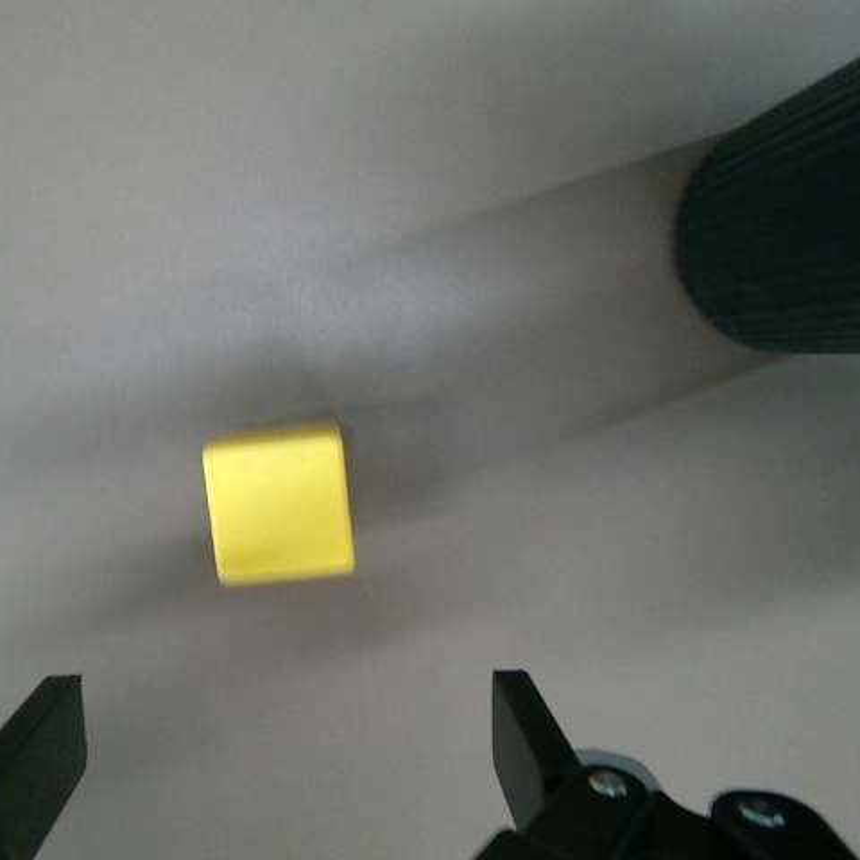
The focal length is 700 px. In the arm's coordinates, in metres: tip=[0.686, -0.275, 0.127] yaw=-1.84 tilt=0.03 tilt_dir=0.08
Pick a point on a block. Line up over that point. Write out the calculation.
Block: at (278, 502)
Going straight down, the gripper lands at: (303, 577)
Gap right in the image ≈ -0.008 m
Gap up in the image ≈ 0.028 m
Image right, in the arm's axes = (cos(yaw), sin(yaw)) = (cos(-1.84), sin(-1.84)) = (-0.266, -0.964)
Image up, in the arm's axes = (-sin(yaw), cos(yaw)) = (0.964, -0.266)
Move = gap right × image right + gap up × image up = -0.008 × (-0.266, -0.964) + 0.028 × (0.964, -0.266) = (0.029, 0.000) m
Target = tip + move = (0.686, -0.275) + (0.029, 0.000) = (0.715, -0.275) m
Distance to move = √(0.029² + 0.000²) = 0.029 m
Lined up before the move (within 0.02 m)? 0.029 ≥ 0.02, so no
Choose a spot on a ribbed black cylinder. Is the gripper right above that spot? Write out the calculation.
Ribbed black cylinder: at (796, 214)
Going straight down, the gripper lands at: (303, 577)
Gap right in the image ≈ 0.156 m
Gap up in the image ≈ 0.121 m
Image right, in the arm's axes = (cos(yaw), sin(yaw)) = (cos(-1.84), sin(-1.84)) = (-0.266, -0.964)
Image up, in the arm's axes = (-sin(yaw), cos(yaw)) = (0.964, -0.266)
Move = gap right × image right + gap up × image up = 0.156 × (-0.266, -0.964) + 0.121 × (0.964, -0.266) = (0.075, -0.183) m
Target = tip + move = (0.686, -0.275) + (0.075, -0.183) = (0.761, -0.458) m
Distance to move = √(0.075² + (-0.183)²) = 0.198 m
Lined up (within 0.02 m)? 0.198 ≥ 0.02, so no
